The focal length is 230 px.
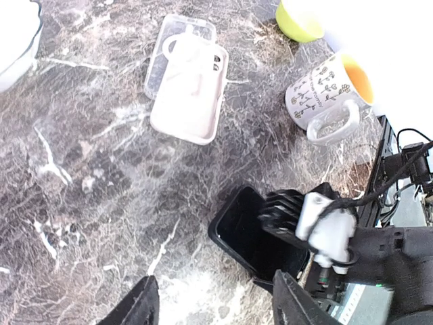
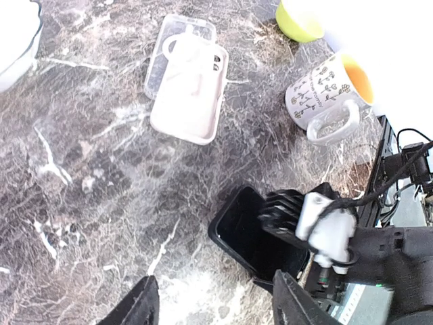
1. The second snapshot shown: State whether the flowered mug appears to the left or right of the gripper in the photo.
Right.
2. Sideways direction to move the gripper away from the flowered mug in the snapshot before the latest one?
Left.
